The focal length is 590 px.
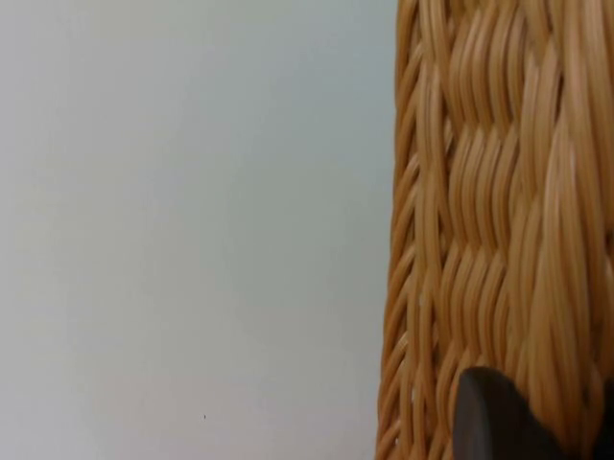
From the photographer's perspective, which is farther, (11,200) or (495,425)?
(11,200)

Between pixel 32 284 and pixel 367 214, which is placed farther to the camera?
pixel 367 214

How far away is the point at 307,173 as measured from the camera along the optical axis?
28.0cm

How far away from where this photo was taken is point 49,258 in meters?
0.223

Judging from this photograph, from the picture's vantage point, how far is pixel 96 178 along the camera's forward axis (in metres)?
0.235

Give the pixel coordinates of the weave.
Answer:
(499, 220)

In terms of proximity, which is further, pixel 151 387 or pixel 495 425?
pixel 151 387

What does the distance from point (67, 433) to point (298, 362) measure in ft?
0.320

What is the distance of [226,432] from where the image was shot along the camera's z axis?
24.7 cm

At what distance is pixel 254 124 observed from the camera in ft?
0.887

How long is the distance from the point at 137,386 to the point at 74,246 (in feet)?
0.196

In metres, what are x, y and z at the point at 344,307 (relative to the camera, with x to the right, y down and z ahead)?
(0.016, 0.032, 0.280)

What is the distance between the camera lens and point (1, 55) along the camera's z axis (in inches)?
8.84

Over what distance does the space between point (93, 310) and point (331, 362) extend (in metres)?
0.108

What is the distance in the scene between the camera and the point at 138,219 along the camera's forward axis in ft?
0.790

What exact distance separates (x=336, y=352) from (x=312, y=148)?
0.098m

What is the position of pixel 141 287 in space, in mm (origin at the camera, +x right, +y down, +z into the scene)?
(-68, 19, 238)

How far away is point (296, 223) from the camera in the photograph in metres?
0.274
